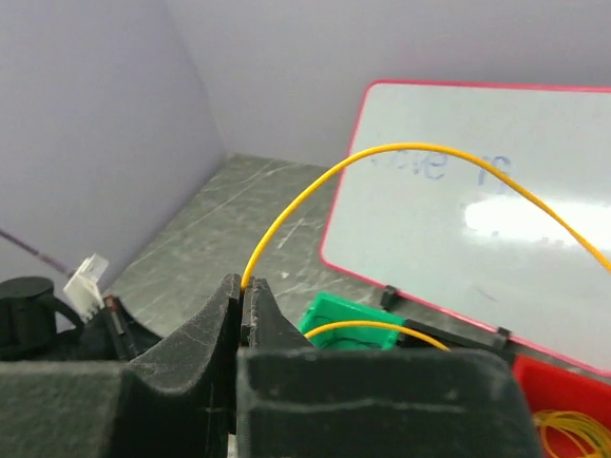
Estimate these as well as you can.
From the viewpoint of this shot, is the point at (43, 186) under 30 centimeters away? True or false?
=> False.
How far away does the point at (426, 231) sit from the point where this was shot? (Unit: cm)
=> Around 63.7 centimeters.
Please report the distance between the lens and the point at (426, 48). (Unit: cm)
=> Close to 66.5 centimeters.
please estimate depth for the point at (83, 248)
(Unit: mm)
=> It's about 816 millimeters away.
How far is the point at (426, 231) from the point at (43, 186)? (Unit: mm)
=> The distance is about 614 millimeters.
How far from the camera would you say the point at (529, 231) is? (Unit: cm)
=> Estimated at 55.7 centimeters.
